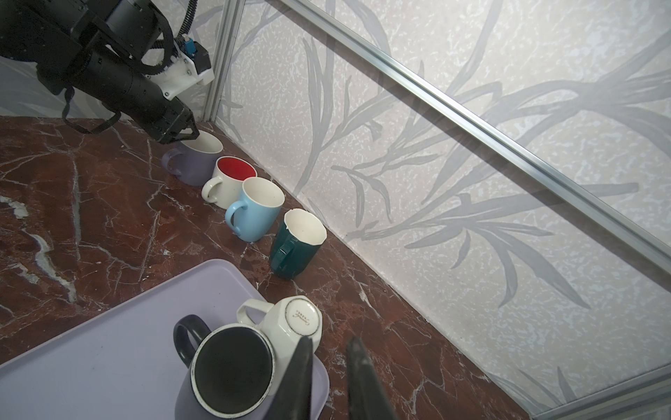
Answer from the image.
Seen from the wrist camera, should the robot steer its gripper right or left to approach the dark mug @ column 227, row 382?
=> left
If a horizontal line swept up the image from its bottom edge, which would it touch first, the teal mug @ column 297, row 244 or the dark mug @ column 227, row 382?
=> the dark mug
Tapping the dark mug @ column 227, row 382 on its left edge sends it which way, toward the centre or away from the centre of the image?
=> toward the centre
